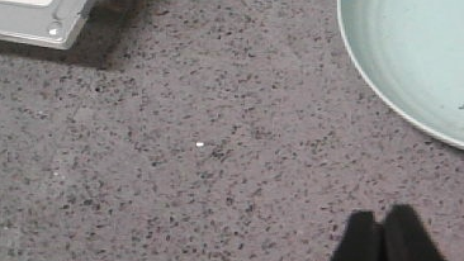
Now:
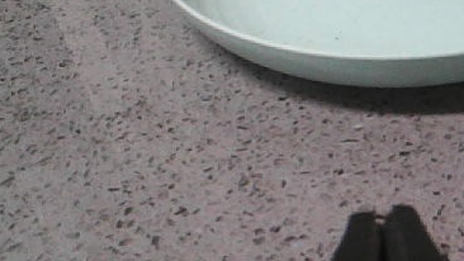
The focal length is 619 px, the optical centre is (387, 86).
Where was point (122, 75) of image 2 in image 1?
[316, 103]
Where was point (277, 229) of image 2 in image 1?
hidden
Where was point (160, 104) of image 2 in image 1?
[345, 136]
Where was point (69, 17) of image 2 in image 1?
[270, 34]
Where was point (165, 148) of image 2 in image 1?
[352, 178]
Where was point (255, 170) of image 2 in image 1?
hidden
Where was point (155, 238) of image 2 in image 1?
hidden
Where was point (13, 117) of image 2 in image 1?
[250, 134]
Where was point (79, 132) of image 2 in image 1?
[295, 155]
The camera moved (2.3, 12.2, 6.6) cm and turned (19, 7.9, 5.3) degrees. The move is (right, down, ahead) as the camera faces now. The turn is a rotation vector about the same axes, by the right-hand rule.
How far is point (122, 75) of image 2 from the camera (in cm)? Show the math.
Same point in image 1: (316, 103)
Lens distortion: small
Corrected for the turn = (316, 103) rotated by (-19, -7.9, -5.3) degrees = (231, 334)
Disparity in y = 334 − 75 = 259 px
Pixels from centre = 334 − 86 = 248 px
Depth = (focal length × move down − pixels from centre × move ahead) ÷ disparity = (619 × 12.2 − 248 × 6.6) ÷ 259 = (7551.8 − 1636.8) ÷ 259 = 5915 ÷ 259 = 22.8 cm
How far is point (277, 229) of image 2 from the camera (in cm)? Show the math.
Same point in image 1: hidden, so can't triangulate
Depth ≈ 17.1 cm
